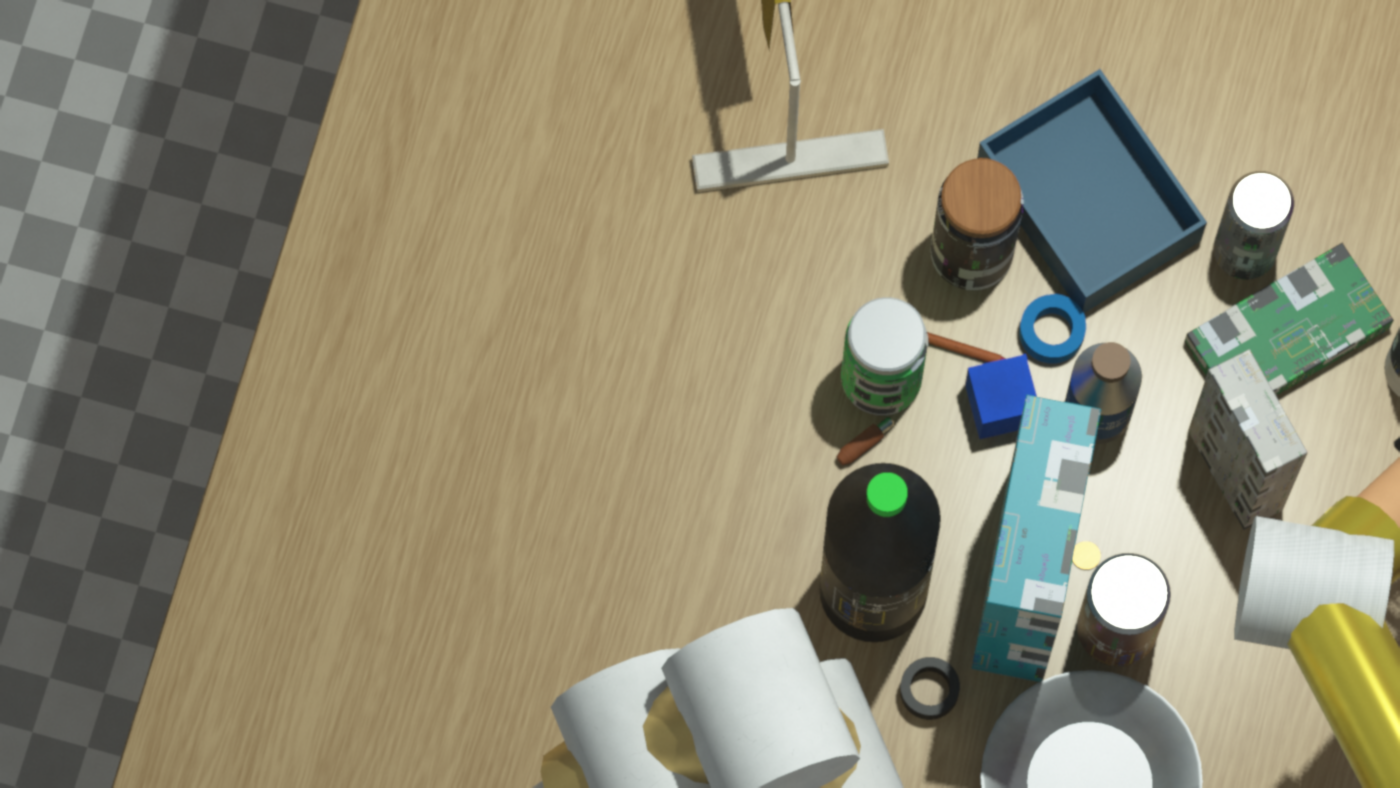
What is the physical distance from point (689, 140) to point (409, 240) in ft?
0.809

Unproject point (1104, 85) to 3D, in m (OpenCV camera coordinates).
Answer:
(0.333, -0.254, 4.318)

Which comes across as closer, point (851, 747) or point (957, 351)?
point (851, 747)

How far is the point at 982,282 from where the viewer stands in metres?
4.291

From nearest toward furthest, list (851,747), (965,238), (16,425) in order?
(851,747) → (965,238) → (16,425)

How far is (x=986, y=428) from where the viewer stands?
425.3cm

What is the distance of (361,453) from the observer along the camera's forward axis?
4.278 meters

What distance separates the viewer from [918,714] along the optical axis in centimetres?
420.8

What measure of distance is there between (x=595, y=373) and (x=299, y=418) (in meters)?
0.245

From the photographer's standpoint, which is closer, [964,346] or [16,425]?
[964,346]

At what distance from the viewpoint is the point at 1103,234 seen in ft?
14.193

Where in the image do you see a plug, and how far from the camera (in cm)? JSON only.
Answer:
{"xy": [864, 441], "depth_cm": 426.6}

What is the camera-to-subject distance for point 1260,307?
4286 millimetres

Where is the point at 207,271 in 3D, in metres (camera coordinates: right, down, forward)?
(-0.476, -0.118, 5.075)

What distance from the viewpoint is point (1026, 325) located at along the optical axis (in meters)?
4.288

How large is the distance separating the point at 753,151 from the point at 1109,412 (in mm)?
385

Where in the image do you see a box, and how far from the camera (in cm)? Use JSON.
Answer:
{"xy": [1296, 321], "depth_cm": 428.3}

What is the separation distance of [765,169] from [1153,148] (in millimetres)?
319

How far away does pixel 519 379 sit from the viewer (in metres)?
4.295
